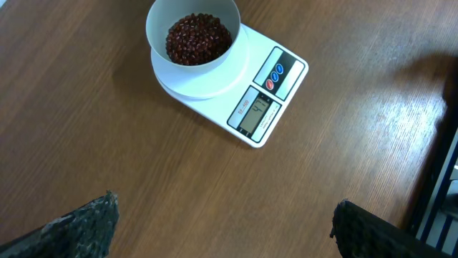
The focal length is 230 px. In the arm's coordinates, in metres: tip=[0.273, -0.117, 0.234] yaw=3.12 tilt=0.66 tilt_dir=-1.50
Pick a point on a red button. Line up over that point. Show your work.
Red button: at (269, 83)
Going straight down, the gripper lands at: (239, 187)
Offset right in the picture ≈ 0.044 m
Offset up in the picture ≈ 0.151 m
Picture right, in the arm's axes = (cos(yaw), sin(yaw)) = (cos(3.12), sin(3.12)) = (-1.000, 0.022)
Picture up, in the arm's axes = (-sin(yaw), cos(yaw)) = (-0.022, -1.000)
Move = offset right * picture right + offset up * picture up = 0.044 * (-1.000, 0.022) + 0.151 * (-0.022, -1.000) = (-0.047, -0.150) m
Goal = tip + move = (0.273, -0.117) + (-0.047, -0.150) = (0.226, -0.267) m
Distance to move = sqrt((-0.047)^2 + (-0.150)^2) = 0.157 m
Already lined up (within 0.02 m)? 0.157 >= 0.02, so no
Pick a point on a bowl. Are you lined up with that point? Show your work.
Bowl: at (169, 10)
Going straight down, the gripper lands at: (239, 187)
Offset right in the picture ≈ -0.096 m
Offset up in the picture ≈ 0.239 m
Picture right, in the arm's axes = (cos(yaw), sin(yaw)) = (cos(3.12), sin(3.12)) = (-1.000, 0.022)
Picture up, in the arm's axes = (-sin(yaw), cos(yaw)) = (-0.022, -1.000)
Move = offset right * picture right + offset up * picture up = -0.096 * (-1.000, 0.022) + 0.239 * (-0.022, -1.000) = (0.091, -0.241) m
Goal = tip + move = (0.273, -0.117) + (0.091, -0.241) = (0.364, -0.358) m
Distance to move = sqrt(0.091^2 + (-0.241)^2) = 0.258 m
Lined up (within 0.02 m)? 0.258 >= 0.02, so no
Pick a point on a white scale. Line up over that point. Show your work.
White scale: at (240, 94)
Going straight down, the gripper lands at: (239, 187)
Offset right in the picture ≈ 0.002 m
Offset up in the picture ≈ 0.133 m
Picture right, in the arm's axes = (cos(yaw), sin(yaw)) = (cos(3.12), sin(3.12)) = (-1.000, 0.022)
Picture up, in the arm's axes = (-sin(yaw), cos(yaw)) = (-0.022, -1.000)
Move = offset right * picture right + offset up * picture up = 0.002 * (-1.000, 0.022) + 0.133 * (-0.022, -1.000) = (-0.005, -0.133) m
Goal = tip + move = (0.273, -0.117) + (-0.005, -0.133) = (0.268, -0.250) m
Distance to move = sqrt((-0.005)^2 + (-0.133)^2) = 0.133 m
Already lined up (within 0.02 m)? 0.133 >= 0.02, so no
